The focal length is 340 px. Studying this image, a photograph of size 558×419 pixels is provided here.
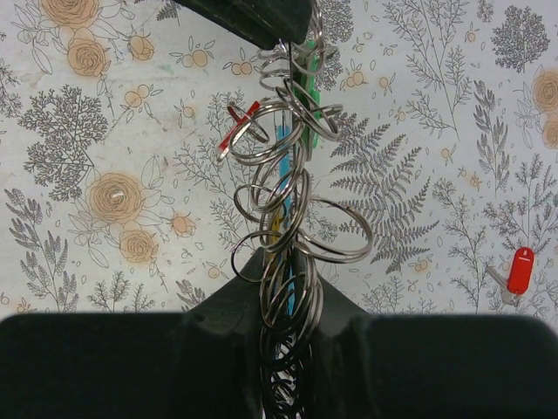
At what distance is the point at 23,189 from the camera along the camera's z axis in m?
0.254

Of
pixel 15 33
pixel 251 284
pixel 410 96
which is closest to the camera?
pixel 251 284

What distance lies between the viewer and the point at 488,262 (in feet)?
1.114

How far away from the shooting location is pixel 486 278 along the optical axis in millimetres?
341

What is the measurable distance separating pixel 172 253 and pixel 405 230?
0.210 m

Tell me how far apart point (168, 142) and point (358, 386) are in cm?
26.3

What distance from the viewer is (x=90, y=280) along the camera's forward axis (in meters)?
0.270

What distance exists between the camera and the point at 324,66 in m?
0.287

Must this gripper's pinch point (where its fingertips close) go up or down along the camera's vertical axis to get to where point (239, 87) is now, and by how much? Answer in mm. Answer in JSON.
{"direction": "up", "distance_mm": 120}

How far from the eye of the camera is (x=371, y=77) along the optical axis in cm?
29.6

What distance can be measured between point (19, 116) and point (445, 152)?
13.90 inches

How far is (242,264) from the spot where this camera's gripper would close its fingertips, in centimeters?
14.9

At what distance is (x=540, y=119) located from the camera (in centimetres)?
33.3

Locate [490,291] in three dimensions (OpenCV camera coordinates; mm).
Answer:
(212, 80, 344)

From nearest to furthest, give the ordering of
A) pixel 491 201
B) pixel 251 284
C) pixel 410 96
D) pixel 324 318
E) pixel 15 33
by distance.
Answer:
pixel 324 318, pixel 251 284, pixel 15 33, pixel 410 96, pixel 491 201

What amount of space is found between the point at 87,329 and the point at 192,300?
0.267 m

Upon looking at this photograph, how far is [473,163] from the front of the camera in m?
0.324

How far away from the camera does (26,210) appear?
256mm

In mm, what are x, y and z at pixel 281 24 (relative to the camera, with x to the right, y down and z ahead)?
(0, -52, 94)

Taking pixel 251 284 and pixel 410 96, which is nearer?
pixel 251 284

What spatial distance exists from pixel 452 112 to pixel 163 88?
25.5cm

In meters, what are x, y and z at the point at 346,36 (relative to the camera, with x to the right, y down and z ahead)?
(0.055, -0.150, 0.287)

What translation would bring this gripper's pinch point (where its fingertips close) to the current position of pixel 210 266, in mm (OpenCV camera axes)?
(-59, 26, 138)

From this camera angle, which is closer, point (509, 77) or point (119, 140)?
point (119, 140)

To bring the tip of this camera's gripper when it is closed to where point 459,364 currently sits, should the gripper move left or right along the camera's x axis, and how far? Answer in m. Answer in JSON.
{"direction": "right", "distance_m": 0.017}

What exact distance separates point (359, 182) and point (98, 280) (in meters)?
0.233

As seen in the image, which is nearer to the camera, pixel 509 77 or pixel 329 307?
pixel 329 307
